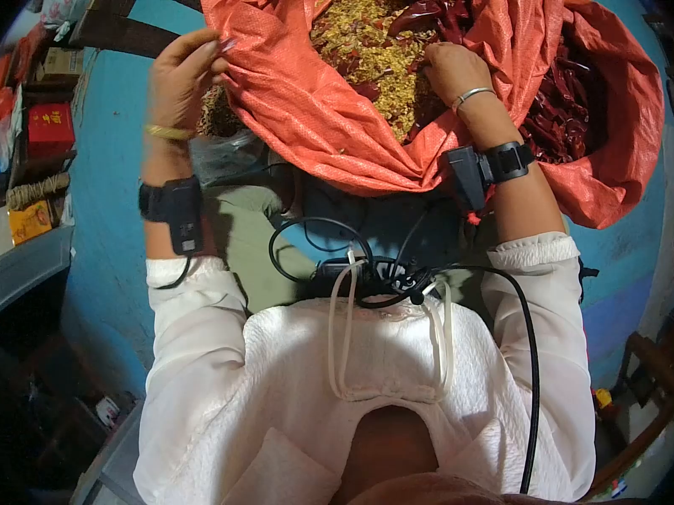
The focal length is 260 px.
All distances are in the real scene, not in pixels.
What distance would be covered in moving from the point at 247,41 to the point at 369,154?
19.0 cm

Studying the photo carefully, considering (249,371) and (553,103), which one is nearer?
(249,371)

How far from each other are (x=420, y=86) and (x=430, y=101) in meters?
0.025

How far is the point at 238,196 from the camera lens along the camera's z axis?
37.7 centimetres

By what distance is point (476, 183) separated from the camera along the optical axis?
0.771ft

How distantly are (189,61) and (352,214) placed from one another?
22.53 inches

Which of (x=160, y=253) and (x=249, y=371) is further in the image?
(x=160, y=253)

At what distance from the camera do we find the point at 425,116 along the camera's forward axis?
30.1 cm

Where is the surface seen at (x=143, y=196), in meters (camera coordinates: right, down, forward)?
(-0.191, -0.053, 0.200)

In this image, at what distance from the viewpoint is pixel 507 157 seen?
204 millimetres

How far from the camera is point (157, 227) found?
20.6cm

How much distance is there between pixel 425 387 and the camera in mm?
167

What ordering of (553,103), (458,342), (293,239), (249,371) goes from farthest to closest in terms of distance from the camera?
(293,239)
(553,103)
(458,342)
(249,371)

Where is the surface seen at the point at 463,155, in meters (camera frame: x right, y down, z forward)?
(0.129, -0.098, 0.229)

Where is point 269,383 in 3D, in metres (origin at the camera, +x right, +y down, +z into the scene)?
(-0.055, 0.106, 0.185)

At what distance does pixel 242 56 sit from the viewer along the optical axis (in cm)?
20.0

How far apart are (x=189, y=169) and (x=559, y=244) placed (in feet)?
1.265

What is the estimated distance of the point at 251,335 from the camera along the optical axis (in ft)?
0.696

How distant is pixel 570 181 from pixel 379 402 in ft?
1.181

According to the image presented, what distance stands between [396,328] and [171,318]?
225mm

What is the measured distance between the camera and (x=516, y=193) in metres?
0.209

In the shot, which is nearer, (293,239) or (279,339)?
(279,339)

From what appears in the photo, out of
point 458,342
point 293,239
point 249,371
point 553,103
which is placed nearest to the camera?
point 249,371
